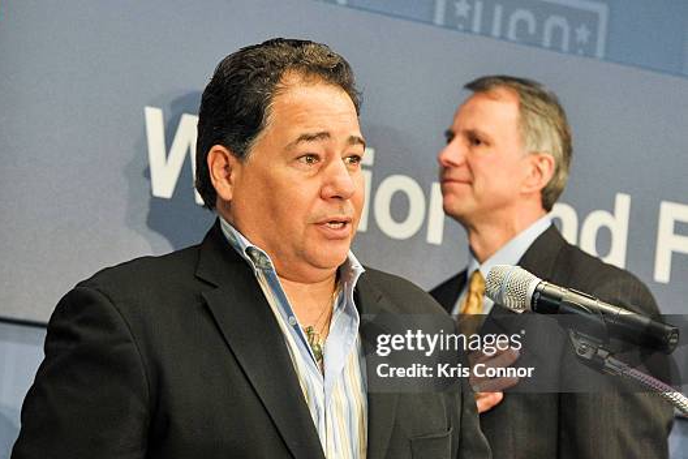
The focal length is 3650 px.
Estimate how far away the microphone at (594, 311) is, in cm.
328.3
